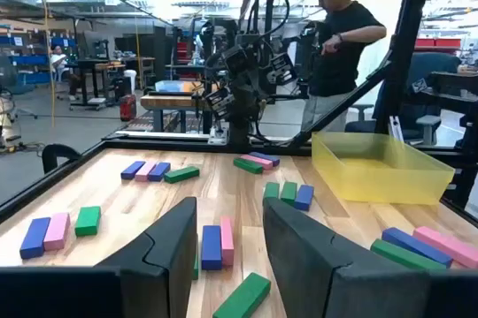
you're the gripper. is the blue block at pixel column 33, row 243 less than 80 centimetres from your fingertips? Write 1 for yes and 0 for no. 1
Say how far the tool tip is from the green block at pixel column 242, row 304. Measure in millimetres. 214 millimetres.
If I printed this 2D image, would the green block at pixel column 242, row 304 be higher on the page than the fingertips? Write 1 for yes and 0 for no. 0.
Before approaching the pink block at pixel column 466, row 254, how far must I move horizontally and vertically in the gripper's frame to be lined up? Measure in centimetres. 31.2 centimetres right and 17.5 centimetres down.
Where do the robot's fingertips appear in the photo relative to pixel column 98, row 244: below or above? Above.
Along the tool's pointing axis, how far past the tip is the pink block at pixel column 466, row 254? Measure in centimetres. 19.8 centimetres.
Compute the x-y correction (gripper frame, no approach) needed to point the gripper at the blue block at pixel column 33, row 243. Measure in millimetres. 234 millimetres left and 168 millimetres down.
